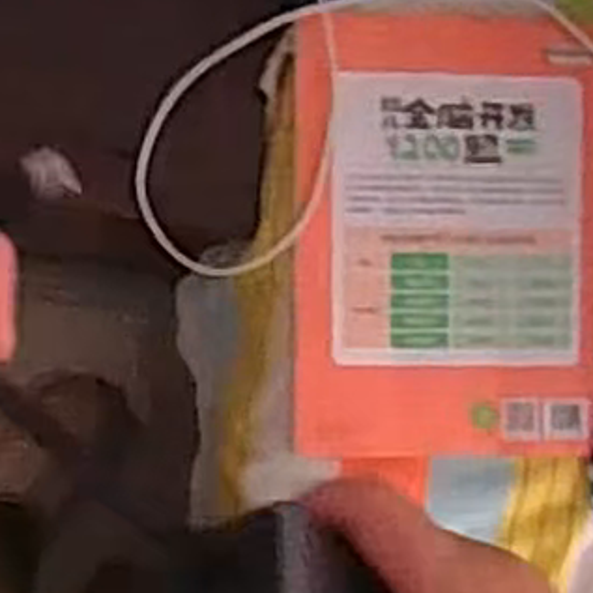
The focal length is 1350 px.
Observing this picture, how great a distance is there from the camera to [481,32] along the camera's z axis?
2.901 ft

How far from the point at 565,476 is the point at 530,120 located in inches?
9.23

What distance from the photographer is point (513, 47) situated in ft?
2.91

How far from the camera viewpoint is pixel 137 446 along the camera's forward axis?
1.25m

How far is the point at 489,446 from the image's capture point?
0.88 metres

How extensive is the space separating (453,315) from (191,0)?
27.5cm

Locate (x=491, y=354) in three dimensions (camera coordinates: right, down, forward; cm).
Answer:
(12.6, 3.8, 88.2)

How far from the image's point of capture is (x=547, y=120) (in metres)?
0.89

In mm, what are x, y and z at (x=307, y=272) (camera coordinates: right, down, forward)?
(7, -15, 864)

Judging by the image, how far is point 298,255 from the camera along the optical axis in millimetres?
866

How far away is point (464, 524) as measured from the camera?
88.0 centimetres

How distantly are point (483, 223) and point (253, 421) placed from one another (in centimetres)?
19.8

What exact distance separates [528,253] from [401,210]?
3.53 inches

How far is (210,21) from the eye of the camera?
0.91 meters

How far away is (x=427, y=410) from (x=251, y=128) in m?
0.22

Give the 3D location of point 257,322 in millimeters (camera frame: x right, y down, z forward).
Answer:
(-26, 17, 886)

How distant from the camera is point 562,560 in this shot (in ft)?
2.95

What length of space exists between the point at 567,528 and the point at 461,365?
0.437 ft
